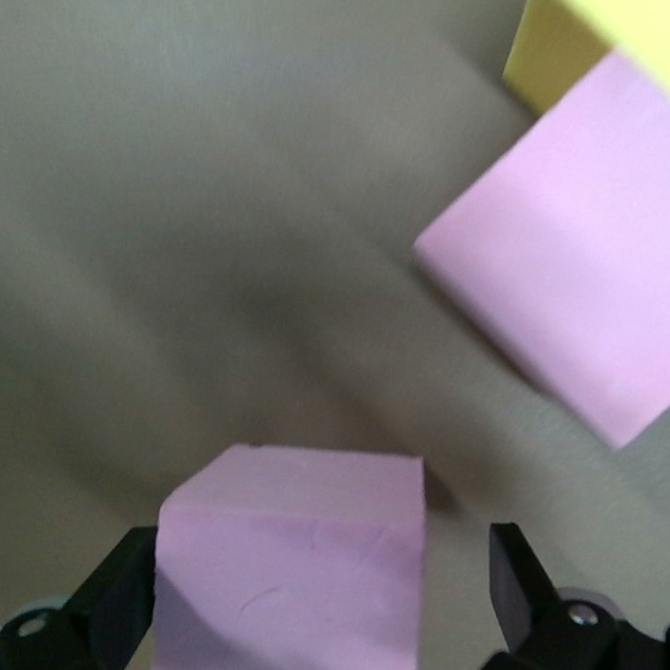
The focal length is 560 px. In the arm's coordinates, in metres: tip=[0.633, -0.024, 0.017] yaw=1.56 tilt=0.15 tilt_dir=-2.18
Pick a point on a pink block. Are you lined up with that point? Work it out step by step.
Pink block: at (617, 255)
Where the gripper would land: (326, 533)
Offset right in the image ≈ 0.070 m
Offset up in the image ≈ 0.077 m
Image right, in the arm's axes = (cos(yaw), sin(yaw)) = (cos(1.56), sin(1.56)) = (0.011, 1.000)
Image up, in the arm's axes = (-sin(yaw), cos(yaw)) = (-1.000, 0.011)
Move = offset right × image right + offset up × image up = 0.070 × (0.011, 1.000) + 0.077 × (-1.000, 0.011) = (-0.076, 0.071) m
New position = tip + move = (0.633, -0.024) + (-0.076, 0.071) = (0.557, 0.047) m
Length of the move = √((-0.076)² + 0.071²) = 0.104 m
Lined up (within 0.02 m)? 0.104 ≥ 0.02, so no
